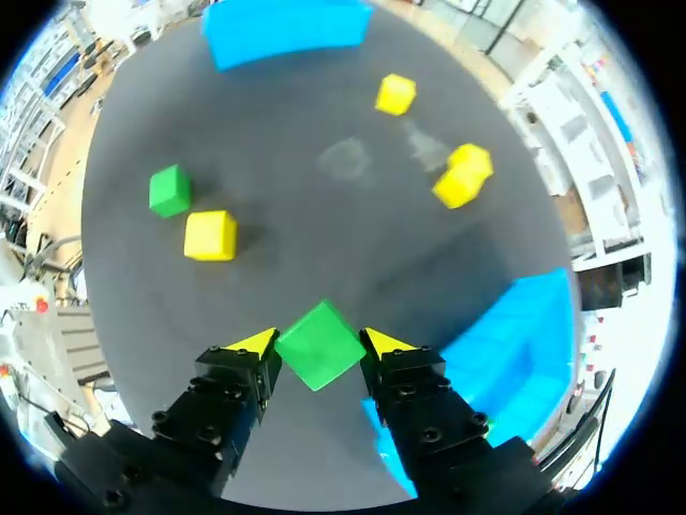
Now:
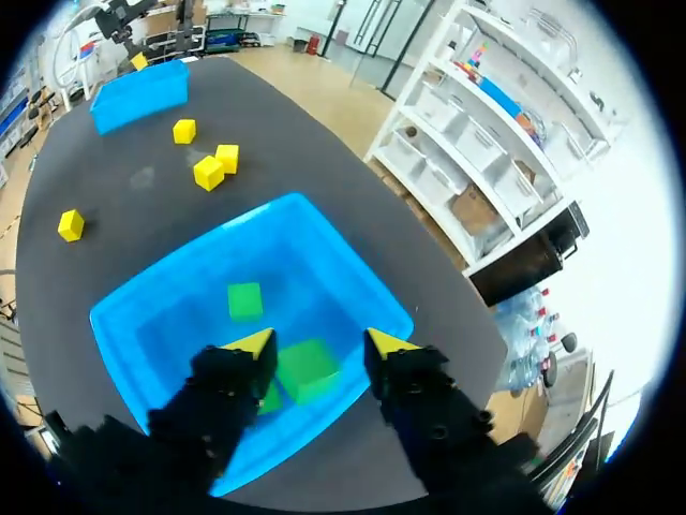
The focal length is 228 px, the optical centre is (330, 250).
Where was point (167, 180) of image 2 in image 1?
[391, 174]
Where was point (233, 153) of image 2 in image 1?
[486, 166]
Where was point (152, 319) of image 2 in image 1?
hidden
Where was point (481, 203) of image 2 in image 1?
[577, 210]
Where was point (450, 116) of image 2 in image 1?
[570, 116]
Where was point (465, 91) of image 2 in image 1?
[585, 96]
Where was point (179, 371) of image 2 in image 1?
hidden
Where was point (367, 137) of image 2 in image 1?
hidden
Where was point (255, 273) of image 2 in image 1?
hidden
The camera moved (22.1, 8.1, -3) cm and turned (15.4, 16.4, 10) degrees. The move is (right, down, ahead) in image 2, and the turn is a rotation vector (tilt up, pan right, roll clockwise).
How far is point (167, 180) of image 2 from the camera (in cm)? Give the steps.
Match in image 1: (391, 174)
Lens distortion: too large to triangulate
Depth by eye ≈ 25.2 cm
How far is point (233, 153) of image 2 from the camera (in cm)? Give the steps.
Match in image 1: (486, 166)
Lens distortion: too large to triangulate
Depth by eye ≈ 26.9 cm
